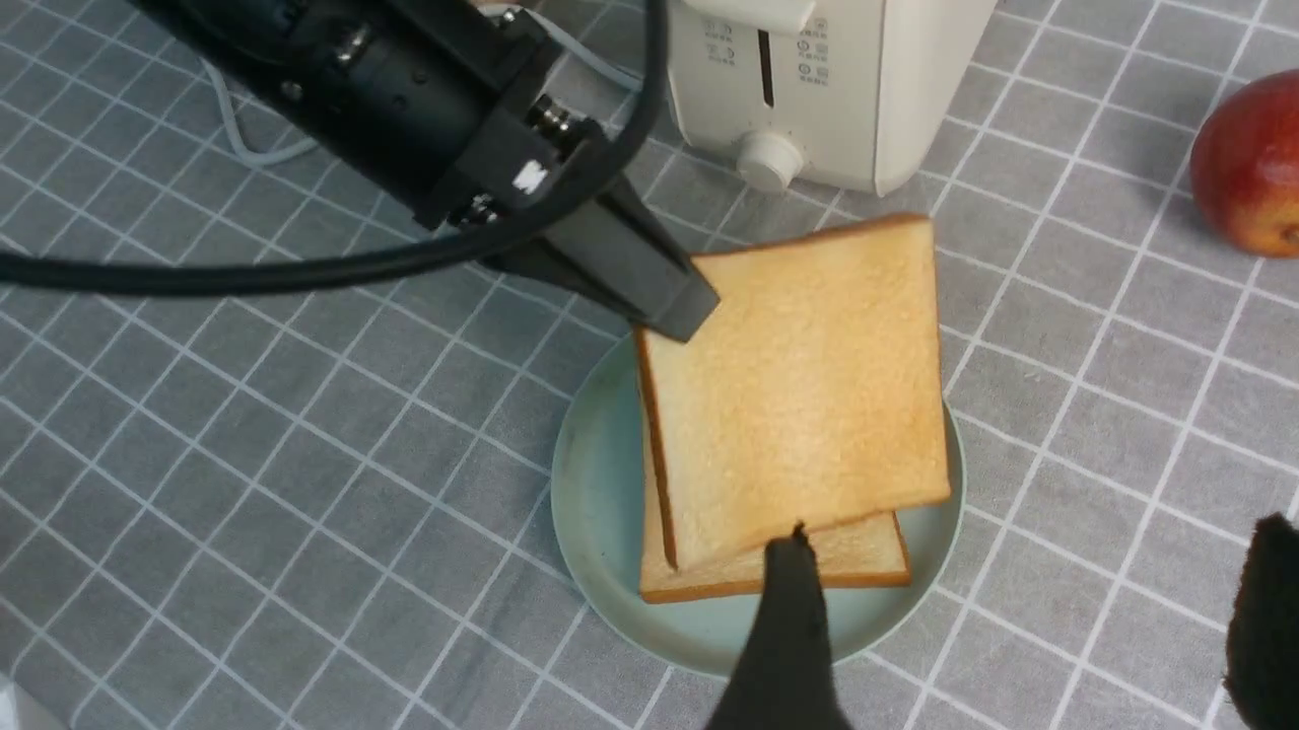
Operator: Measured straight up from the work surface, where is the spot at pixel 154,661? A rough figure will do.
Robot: 0.00 meters.
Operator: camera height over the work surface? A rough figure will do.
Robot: 0.41 meters.
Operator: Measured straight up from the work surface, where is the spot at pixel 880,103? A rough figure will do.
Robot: 0.09 meters.
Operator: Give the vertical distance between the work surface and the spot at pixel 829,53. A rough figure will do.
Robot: 0.12 meters.
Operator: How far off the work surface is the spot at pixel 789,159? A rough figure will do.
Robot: 0.05 meters.
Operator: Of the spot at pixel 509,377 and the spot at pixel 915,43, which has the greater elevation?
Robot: The spot at pixel 915,43.
